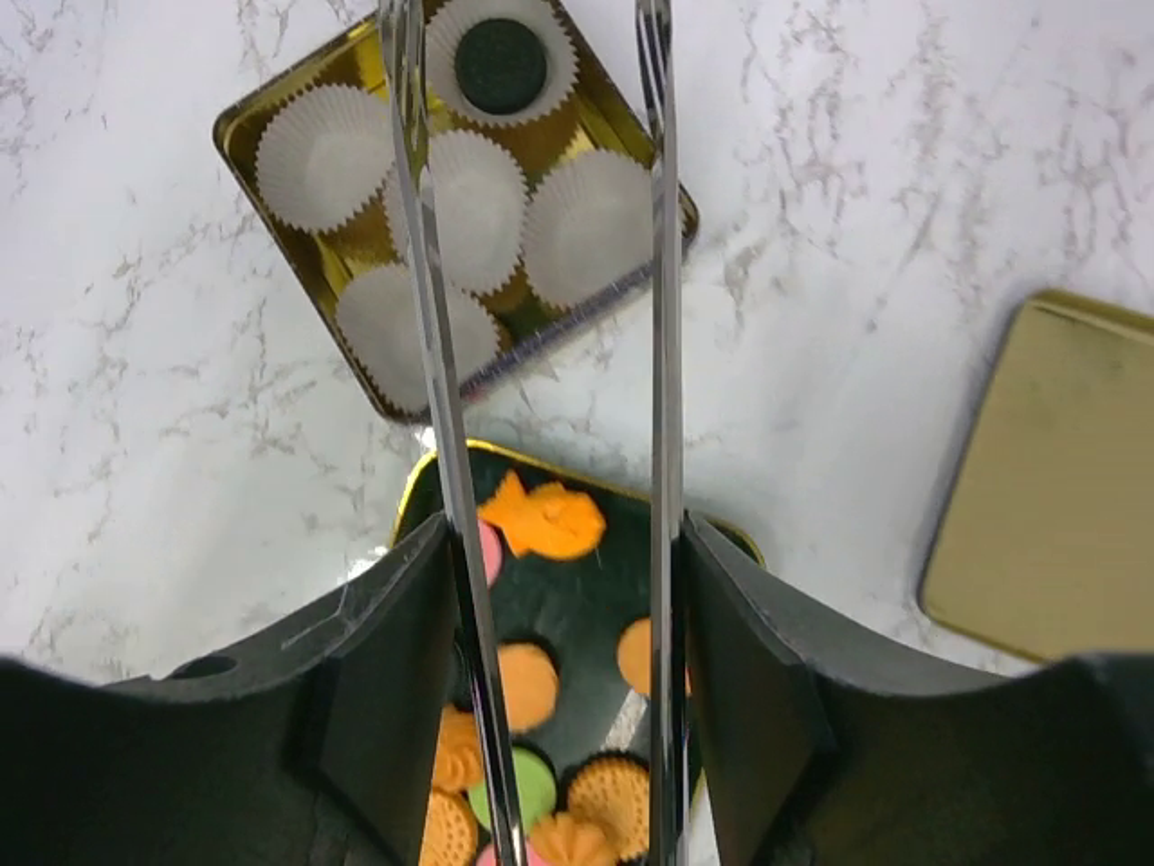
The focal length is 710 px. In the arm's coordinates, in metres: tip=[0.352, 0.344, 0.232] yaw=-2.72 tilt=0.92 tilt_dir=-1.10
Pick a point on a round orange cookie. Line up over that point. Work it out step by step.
Round orange cookie: pixel (531, 684)
Spot straight below the gripper: (596, 498)
Offset right in the image ≈ -0.033 m
Offset up in the image ≈ -0.091 m
Image right, in the arm's axes = (cos(yaw), sin(yaw)) = (cos(-2.72), sin(-2.72)) = (-0.912, -0.409)
Image up, in the arm's axes = (-sin(yaw), cos(yaw)) = (0.409, -0.912)
Move = offset right · image right + offset up · image up = -0.033 · (-0.912, -0.409) + (-0.091) · (0.409, -0.912) = (-0.007, 0.096) m
Target = tip + move = (0.352, 0.344) + (-0.007, 0.096) = (0.345, 0.440) m
Distance to move = √((-0.007)² + 0.096²) = 0.096 m
Lined up before moving (within 0.02 m)? 0.096 ≥ 0.02, so no
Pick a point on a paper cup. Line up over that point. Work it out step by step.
Paper cup: pixel (327, 145)
Spot straight below the gripper: (596, 498)
Offset right in the image ≈ -0.133 m
Offset up in the image ≈ 0.177 m
Image right, in the arm's axes = (cos(yaw), sin(yaw)) = (cos(-2.72), sin(-2.72)) = (-0.912, -0.409)
Image up, in the arm's axes = (-sin(yaw), cos(yaw)) = (0.409, -0.912)
Move = offset right · image right + offset up · image up = -0.133 · (-0.912, -0.409) + 0.177 · (0.409, -0.912) = (0.194, -0.107) m
Target = tip + move = (0.352, 0.344) + (0.194, -0.107) = (0.546, 0.237) m
Distance to move = √(0.194² + (-0.107)²) = 0.222 m
Lined up before moving (within 0.02 m)? 0.222 ≥ 0.02, so no
